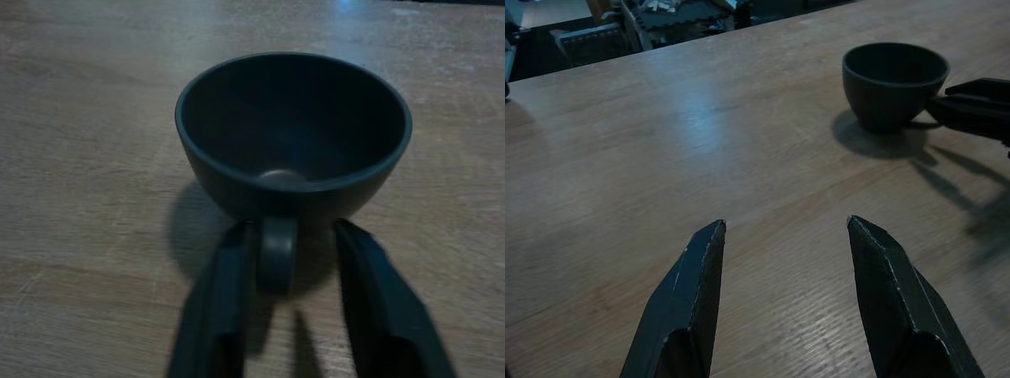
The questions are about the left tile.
Prompt: So how far away from us is the dark grey cup near column 294, row 134 in this picture, in mm? Roughly is fine. Reply in plain English.
Response: Around 177 mm.

Prompt: Please report the distance between the lens and the surface at column 174, row 178. (Unit: mm) Roughly is fine. Reply in plain English.
Response: The camera is 200 mm from the surface at column 174, row 178.

Prompt: How far off is the dark grey cup near column 294, row 134 from the surface at column 118, row 291, in mm? Roughly is fine. Reply in plain English.
Response: Best guess: 113 mm.

Prompt: Give the depth of the surface at column 118, row 291 relative to the camera. (Unit: mm) Roughly is fine. Reply in plain English.
Response: That's 150 mm.

Prompt: what depth is the surface at column 309, row 162 at
(Unit: mm) Roughly is fine. Reply in plain English.
Response: About 178 mm.

Prompt: From the camera's point of view, is the surface at column 10, row 286 or the surface at column 459, row 27 farther away? Reply in plain English.
Response: It would be the surface at column 459, row 27.

Prompt: The surface at column 14, row 184 or the surface at column 475, row 57: which one is farther away from the camera? Reply in plain English.
Response: The surface at column 475, row 57 lies farther out.

